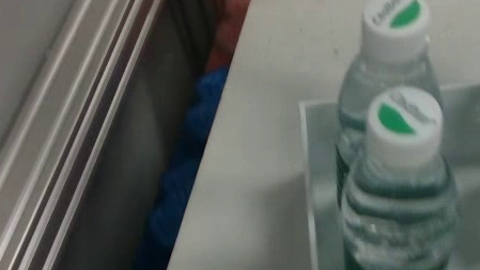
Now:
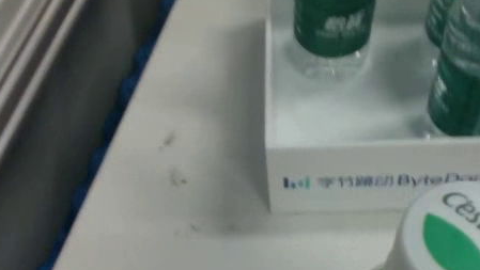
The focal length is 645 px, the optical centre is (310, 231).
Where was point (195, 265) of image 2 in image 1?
out of view
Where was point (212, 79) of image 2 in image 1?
[248, 256]
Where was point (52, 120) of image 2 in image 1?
[80, 262]
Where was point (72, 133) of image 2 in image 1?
[102, 268]
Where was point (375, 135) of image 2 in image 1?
out of view
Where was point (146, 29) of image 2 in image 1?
[172, 134]
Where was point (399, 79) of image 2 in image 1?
[462, 241]
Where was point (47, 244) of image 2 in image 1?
out of view
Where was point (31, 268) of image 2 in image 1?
out of view
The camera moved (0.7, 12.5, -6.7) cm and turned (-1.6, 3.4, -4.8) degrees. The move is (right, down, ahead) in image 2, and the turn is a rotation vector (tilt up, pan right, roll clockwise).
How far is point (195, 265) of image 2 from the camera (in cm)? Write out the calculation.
Same point in image 1: out of view, so can't triangulate
Depth by eye ≈ 44.5 cm
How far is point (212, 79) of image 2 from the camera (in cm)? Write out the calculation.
Same point in image 1: (248, 256)
Lens distortion: small
Corrected for the turn = (248, 256) rotated by (1.6, -3.4, 4.8) degrees = (208, 231)
Shift in y = 231 - 79 = 152 px
Pixels from centre = 231 - 231 = 0 px
Depth = (focal length · move down - pixels from centre · move ahead) / shift = (645 · 12.5 - 0 · (-6.7)) / 152 = (8062.5 - 0) / 152 = 8062.5 / 152 = 53.0 cm
